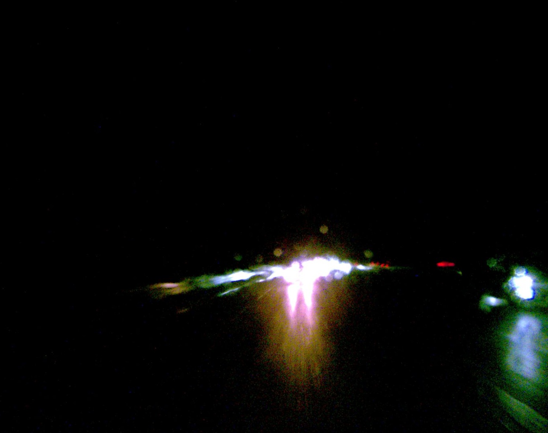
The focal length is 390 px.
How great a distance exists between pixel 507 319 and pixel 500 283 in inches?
158

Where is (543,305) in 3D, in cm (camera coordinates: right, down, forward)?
(892, 289, 1197)

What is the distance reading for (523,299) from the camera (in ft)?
43.6

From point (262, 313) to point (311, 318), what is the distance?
2.28m

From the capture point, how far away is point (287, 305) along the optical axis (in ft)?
48.9

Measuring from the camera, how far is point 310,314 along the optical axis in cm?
1213

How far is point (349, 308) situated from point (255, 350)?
21.6 feet

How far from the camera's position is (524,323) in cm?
897

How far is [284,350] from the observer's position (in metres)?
7.33

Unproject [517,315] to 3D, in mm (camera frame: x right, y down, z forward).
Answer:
(6861, 2746, 10208)

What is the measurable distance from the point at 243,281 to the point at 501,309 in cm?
2384

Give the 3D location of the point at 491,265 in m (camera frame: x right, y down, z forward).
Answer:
(8.52, 1.88, 14.48)

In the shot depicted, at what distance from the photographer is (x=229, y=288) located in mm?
25506

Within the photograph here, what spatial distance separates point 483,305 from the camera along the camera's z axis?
12.4 m

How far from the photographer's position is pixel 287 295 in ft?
65.9

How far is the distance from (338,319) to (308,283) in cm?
1818

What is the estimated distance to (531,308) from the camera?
1140 centimetres

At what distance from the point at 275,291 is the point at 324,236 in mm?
20324
